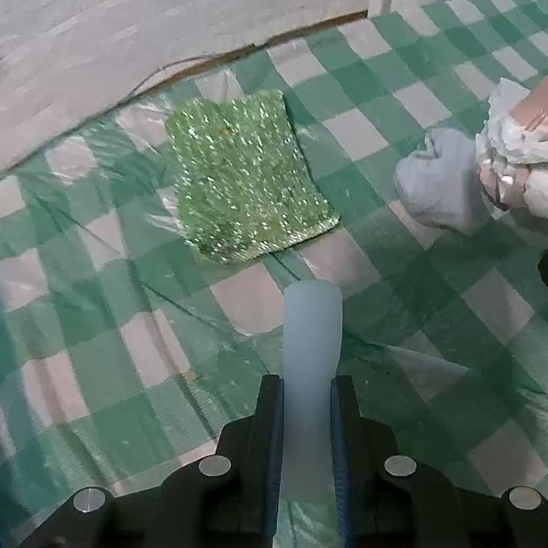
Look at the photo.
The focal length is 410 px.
Q: Is the glittery cloth at <250, 199> at a larger or smaller distance from the camera than the pale foam tube at <310, 314>? Say farther or closer.
A: farther
Q: Would a 2 in gap between the fingers be too small for the glittery cloth at <250, 199>? Answer yes or no.
A: yes
Q: relative to the pale foam tube at <310, 314>, is the glittery cloth at <250, 199> down or up in the photo
A: up
